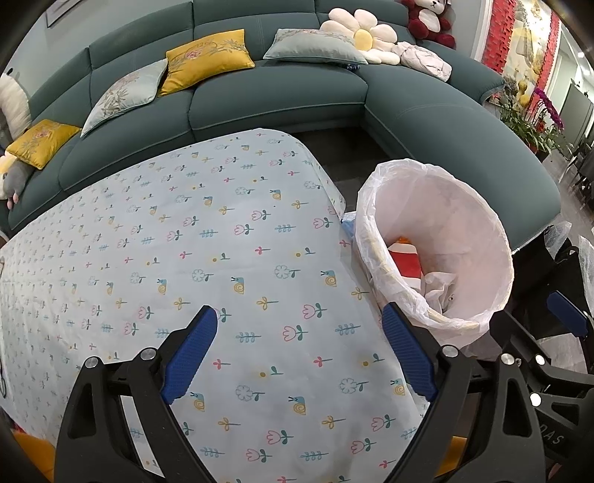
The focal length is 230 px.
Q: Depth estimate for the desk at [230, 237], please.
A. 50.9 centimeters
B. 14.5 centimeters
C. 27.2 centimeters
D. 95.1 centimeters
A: C.
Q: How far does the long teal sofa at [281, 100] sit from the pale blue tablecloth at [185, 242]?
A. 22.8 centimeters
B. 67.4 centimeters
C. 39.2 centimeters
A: B.
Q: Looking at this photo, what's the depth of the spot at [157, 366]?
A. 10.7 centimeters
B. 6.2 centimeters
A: B.
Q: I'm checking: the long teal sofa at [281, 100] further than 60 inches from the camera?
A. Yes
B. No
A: B.
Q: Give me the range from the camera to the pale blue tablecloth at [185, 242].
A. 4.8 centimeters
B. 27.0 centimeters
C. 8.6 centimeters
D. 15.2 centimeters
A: B.
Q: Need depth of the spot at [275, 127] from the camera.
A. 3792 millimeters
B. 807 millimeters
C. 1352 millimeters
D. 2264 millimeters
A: B.
